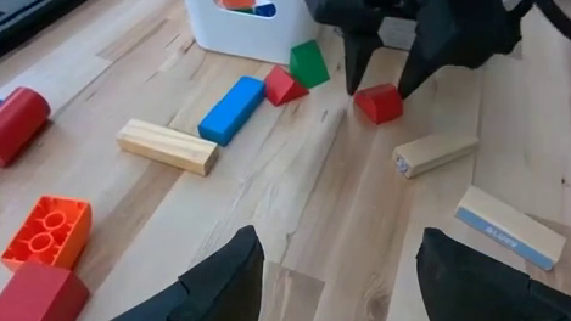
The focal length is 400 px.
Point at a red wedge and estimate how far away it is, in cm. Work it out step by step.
Position in the image: (283, 84)
Edges: (267, 76), (292, 99)
Size in the image = sqrt((292 - 267)**2 + (99 - 76)**2) = 34 px
Physical size ~ 3.3 cm
Depth = focal length * physical size / size in the image = 400 * 3.3 / 34 = 38.8 cm
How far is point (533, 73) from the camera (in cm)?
43.6
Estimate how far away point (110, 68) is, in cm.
38.0
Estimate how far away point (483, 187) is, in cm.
32.5
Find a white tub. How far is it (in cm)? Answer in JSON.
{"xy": [244, 7], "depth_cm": 38.0}
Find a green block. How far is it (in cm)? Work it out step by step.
Position in the image: (307, 62)
Edges: (298, 44), (315, 86)
Size in the image = sqrt((315 - 298)**2 + (86 - 44)**2) = 45 px
Physical size ~ 4.3 cm
Depth = focal length * physical size / size in the image = 400 * 4.3 / 45 = 38.2 cm
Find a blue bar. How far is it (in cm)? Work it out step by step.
Position in the image: (233, 107)
Edges: (219, 99), (246, 120)
Size in the image = sqrt((246 - 219)**2 + (120 - 99)**2) = 34 px
Physical size ~ 2.9 cm
Depth = focal length * physical size / size in the image = 400 * 2.9 / 34 = 34.1 cm
